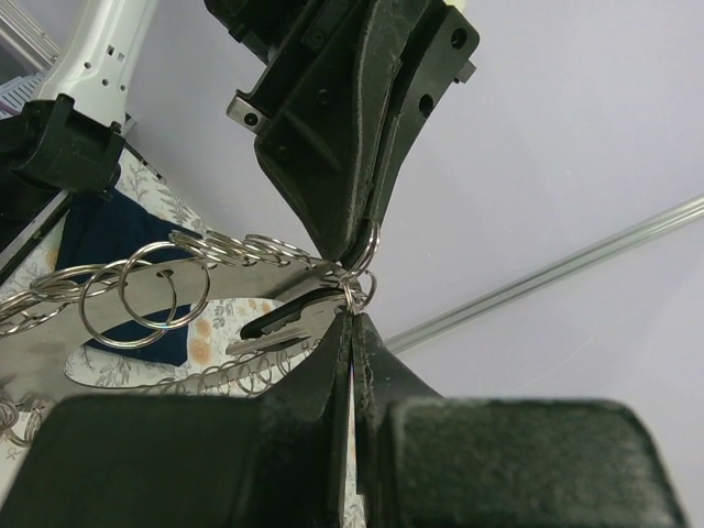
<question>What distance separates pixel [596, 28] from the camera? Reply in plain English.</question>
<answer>Roughly 652 millimeters.</answer>
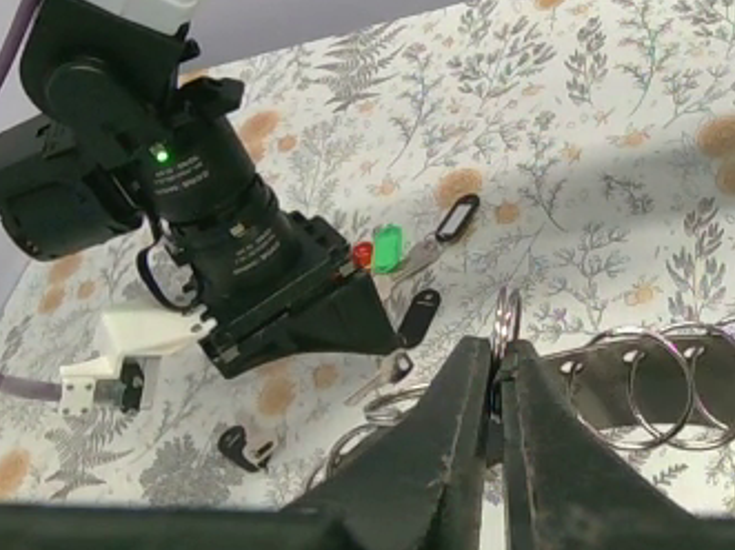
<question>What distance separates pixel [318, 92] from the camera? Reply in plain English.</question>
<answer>Roughly 833 millimeters.</answer>
